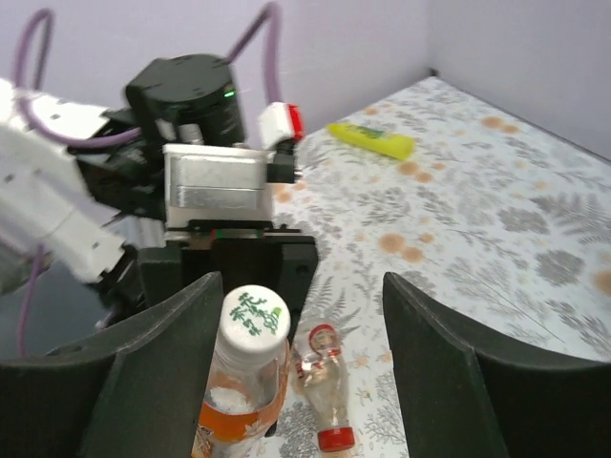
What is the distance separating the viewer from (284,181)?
18.0 cm

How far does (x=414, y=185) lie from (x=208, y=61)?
50.4 cm

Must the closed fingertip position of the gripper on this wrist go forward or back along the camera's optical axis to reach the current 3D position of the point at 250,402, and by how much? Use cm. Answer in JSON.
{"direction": "forward", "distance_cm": 2.1}

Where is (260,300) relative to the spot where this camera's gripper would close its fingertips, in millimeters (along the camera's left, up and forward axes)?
(17, -8, 6)

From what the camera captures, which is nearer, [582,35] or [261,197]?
[261,197]

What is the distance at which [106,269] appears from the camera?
1.620 feet

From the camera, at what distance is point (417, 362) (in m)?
0.10

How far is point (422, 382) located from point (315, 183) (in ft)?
2.15

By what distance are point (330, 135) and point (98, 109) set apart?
0.58 metres

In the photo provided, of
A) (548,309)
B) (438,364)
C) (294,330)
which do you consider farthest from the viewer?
(548,309)

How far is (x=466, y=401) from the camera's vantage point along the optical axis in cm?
7.1

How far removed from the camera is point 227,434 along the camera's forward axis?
0.584 feet

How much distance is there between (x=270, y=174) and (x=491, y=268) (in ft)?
1.49

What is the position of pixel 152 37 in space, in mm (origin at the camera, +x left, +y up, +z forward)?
(266, 339, 644)

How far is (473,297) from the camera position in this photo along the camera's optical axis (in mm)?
506

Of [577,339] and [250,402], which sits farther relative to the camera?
[577,339]

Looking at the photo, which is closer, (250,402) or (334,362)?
(250,402)

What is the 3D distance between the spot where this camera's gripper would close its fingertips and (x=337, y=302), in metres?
0.41

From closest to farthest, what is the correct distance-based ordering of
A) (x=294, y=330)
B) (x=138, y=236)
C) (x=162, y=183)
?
(x=294, y=330) → (x=162, y=183) → (x=138, y=236)

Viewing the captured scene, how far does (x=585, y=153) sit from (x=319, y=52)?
535 mm

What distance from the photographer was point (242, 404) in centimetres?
17.0

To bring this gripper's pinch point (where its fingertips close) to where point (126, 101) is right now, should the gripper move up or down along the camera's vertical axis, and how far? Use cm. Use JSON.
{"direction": "up", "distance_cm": 10.4}

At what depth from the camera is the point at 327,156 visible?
2.589 feet

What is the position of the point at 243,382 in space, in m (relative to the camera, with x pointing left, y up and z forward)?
(0.027, -0.065, 0.164)

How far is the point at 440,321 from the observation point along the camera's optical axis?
0.09 metres

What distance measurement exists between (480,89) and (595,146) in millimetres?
267

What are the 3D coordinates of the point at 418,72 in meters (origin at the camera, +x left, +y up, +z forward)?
(-0.283, 0.404, 0.935)
